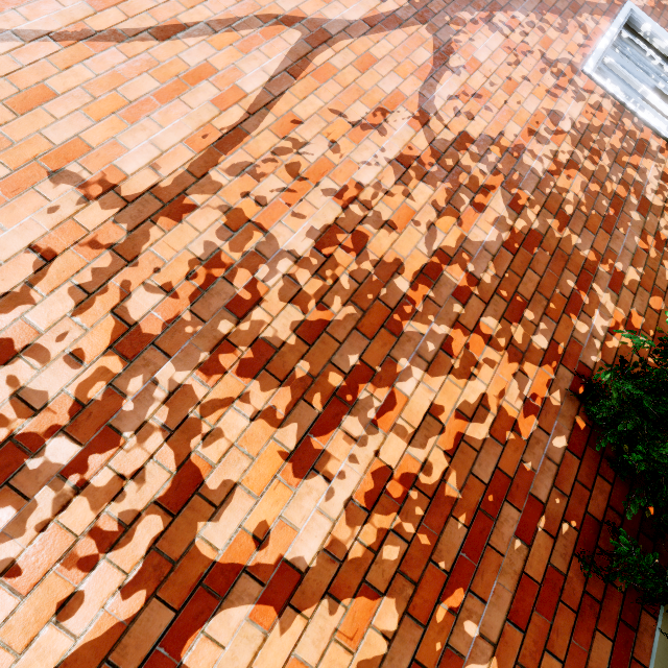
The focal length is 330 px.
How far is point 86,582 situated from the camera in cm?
132

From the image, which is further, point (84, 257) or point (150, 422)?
point (84, 257)

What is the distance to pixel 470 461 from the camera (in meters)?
1.88

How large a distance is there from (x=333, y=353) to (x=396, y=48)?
2693mm

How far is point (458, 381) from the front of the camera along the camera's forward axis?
2012 millimetres

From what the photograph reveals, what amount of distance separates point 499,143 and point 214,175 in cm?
230

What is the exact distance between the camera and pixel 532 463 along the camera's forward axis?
1.98 meters

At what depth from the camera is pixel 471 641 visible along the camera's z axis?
162 cm

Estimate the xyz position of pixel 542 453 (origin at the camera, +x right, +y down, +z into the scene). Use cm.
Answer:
(126, 72, 201)

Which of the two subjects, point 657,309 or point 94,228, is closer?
point 94,228

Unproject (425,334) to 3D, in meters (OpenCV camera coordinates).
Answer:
(0.56, 0.00, 2.05)

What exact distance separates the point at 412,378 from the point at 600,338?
156cm

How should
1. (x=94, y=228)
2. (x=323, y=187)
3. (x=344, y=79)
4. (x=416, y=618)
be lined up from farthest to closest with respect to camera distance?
(x=344, y=79) → (x=323, y=187) → (x=94, y=228) → (x=416, y=618)

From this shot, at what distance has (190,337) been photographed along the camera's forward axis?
169 cm

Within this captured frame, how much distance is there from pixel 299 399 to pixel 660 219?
365 cm

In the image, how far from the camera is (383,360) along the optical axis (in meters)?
1.93

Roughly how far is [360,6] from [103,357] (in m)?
3.39

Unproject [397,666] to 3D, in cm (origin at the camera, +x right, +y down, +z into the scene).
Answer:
(29, 150, 151)

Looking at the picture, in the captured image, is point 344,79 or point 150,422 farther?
point 344,79

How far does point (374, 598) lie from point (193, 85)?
3100 millimetres

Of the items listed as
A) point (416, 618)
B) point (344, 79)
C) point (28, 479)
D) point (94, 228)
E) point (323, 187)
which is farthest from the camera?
point (344, 79)

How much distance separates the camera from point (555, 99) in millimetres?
3156

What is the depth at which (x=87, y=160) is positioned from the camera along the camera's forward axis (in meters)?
1.83
